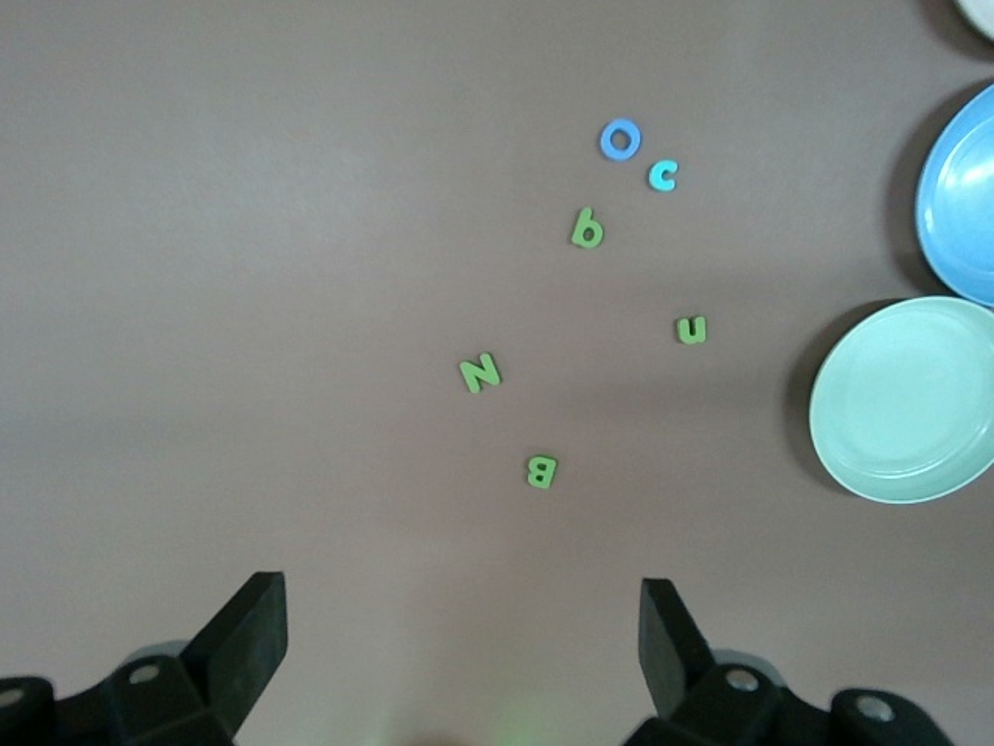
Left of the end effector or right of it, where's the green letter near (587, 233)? Right.
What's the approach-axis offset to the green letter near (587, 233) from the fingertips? 15.4 inches.
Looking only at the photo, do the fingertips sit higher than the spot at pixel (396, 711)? Yes.
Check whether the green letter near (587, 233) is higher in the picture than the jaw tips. Yes.
